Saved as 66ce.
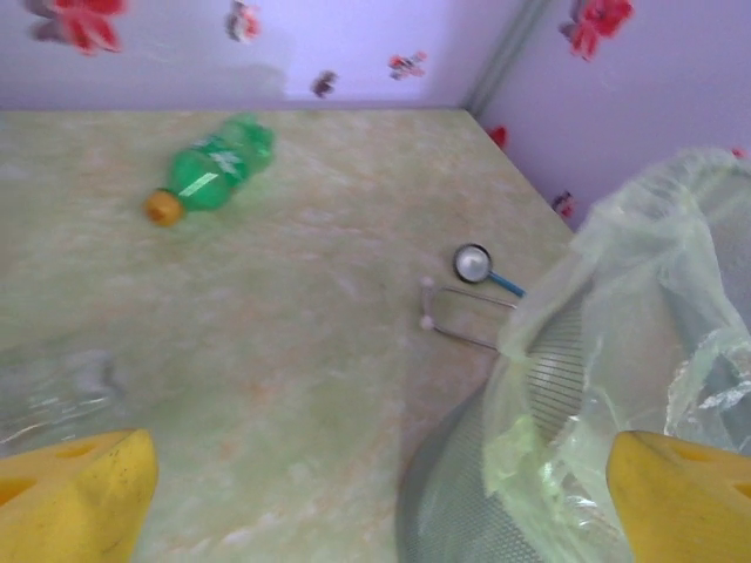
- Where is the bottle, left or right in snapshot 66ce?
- Left.
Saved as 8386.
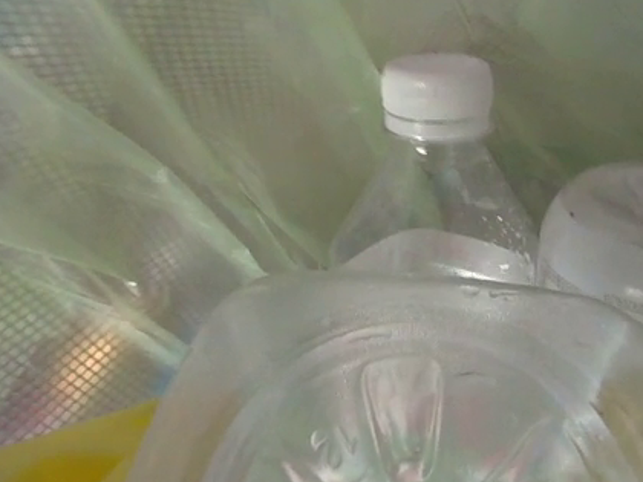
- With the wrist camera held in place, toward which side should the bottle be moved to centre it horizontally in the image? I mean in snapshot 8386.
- Left.
